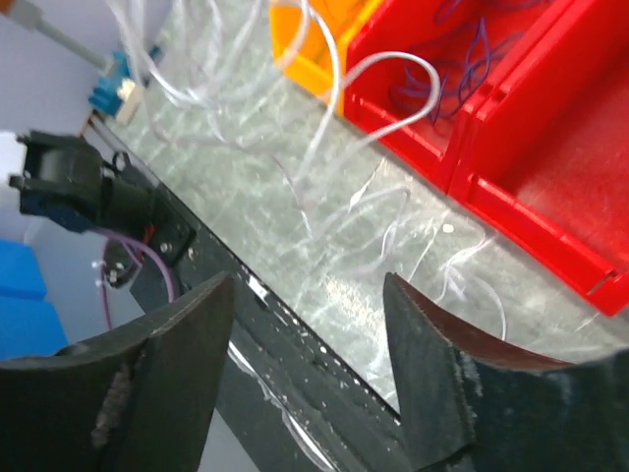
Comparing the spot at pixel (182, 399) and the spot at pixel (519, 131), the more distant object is the spot at pixel (519, 131).
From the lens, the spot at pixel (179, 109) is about 21 inches away.
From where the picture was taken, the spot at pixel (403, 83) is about 13 inches away.
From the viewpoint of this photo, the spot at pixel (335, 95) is 13 inches away.
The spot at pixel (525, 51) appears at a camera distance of 9 inches.
